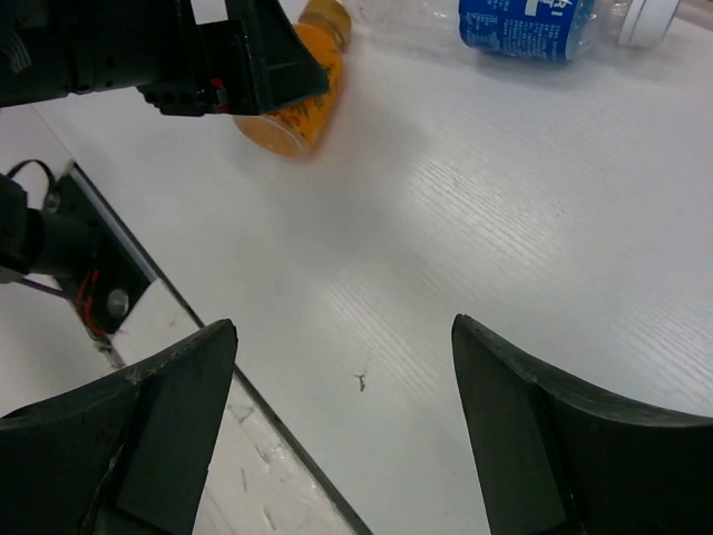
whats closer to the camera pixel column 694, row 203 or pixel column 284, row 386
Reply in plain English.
The nearer one is pixel column 694, row 203.
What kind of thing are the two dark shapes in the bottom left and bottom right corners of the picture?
Gripper fingers
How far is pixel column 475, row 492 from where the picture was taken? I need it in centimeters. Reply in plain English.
Its depth is about 27.9 centimetres.
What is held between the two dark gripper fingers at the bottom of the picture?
Nothing
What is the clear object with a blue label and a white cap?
A plastic bottle
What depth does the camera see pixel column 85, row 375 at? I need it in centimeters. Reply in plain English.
Around 45.7 centimetres.
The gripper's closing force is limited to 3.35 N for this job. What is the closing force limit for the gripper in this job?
The closing force limit is 3.35 N.
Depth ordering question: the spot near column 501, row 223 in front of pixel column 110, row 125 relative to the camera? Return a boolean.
True
